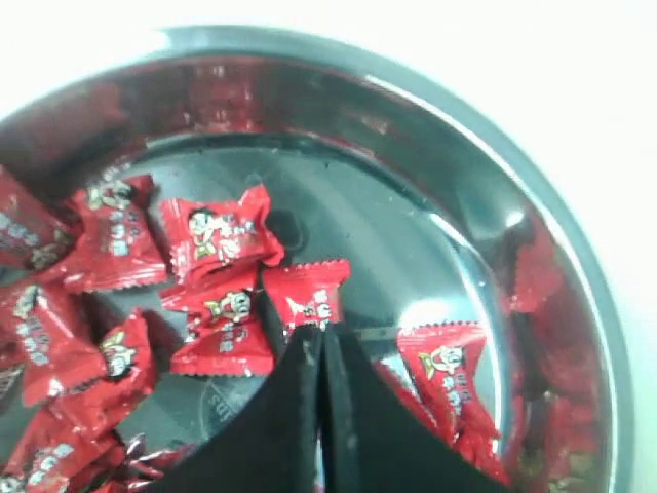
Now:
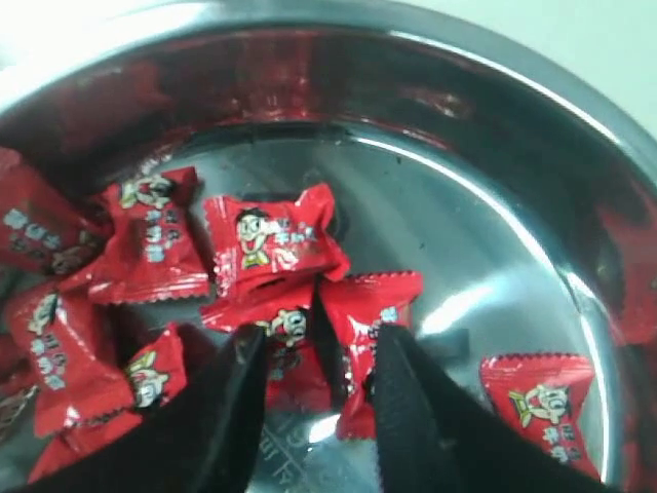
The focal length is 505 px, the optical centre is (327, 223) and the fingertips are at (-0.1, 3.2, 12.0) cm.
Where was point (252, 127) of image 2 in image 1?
[202, 138]
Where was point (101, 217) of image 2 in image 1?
[72, 218]
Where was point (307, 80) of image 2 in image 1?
[251, 98]
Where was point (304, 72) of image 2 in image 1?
[248, 91]
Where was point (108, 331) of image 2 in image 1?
[83, 314]
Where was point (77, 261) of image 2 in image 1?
[53, 256]
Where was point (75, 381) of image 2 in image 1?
[57, 357]
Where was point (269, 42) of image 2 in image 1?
[215, 67]
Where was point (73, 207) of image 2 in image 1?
[48, 210]
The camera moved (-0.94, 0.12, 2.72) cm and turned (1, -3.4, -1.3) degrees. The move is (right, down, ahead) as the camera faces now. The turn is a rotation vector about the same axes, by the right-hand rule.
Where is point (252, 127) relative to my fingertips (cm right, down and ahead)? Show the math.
Match in image 1: (202, 138)
Lens distortion: small
Without the rotation = (202, 138) rotated by (-1, 3.4, 1.3) degrees = (235, 146)
Disparity in y = 146 - 127 = 19 px
Pixels from centre = 146 - 223 = -77 px
Depth = (focal length × move down - pixels from centre × move ahead) / disparity = (505 × 0.12 - (-77) × 2.72) / 19 = (60.6 - (-209.44)) / 19 = 270.04 / 19 = 14.2 cm
Right of the camera = (x - centre x) × depth / focal length = (252 - 327) × 14.2 / 505 = -2.1 cm
Down from the camera = (y - centre y) × depth / focal length = (127 - 223) × 14.2 / 505 = -2.7 cm
From the fingertips = (right, down, depth) - fingertips = (-2.1, -2.7, 14.2) - (-0.1, 3.2, 12.0) = (-2.0, -5.9, 2.2) cm
Between the fingers? no
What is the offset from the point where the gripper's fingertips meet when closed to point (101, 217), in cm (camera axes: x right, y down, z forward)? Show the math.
Match in image 1: (72, 218)
Lens distortion: small
Without the rotation = (72, 218) rotated by (-1, 3.4, 1.3) degrees = (109, 222)
Disparity in x = 109 - 101 = 8 px, too small to triangulate
Estimated depth ≈ 13.3 cm
Right of the camera = (x - centre x) × depth / focal length = (101 - 327) × 13.3 / 505 = -6.0 cm
Down from the camera = (y - centre y) × depth / focal length = (217 - 223) × 13.3 / 505 = -0.2 cm
From the fingertips = (right, down, depth) - fingertips = (-6.0, -0.2, 13.3) - (-0.1, 3.2, 12.0) = (-5.9, -3.4, 1.3) cm
Between the fingers? no
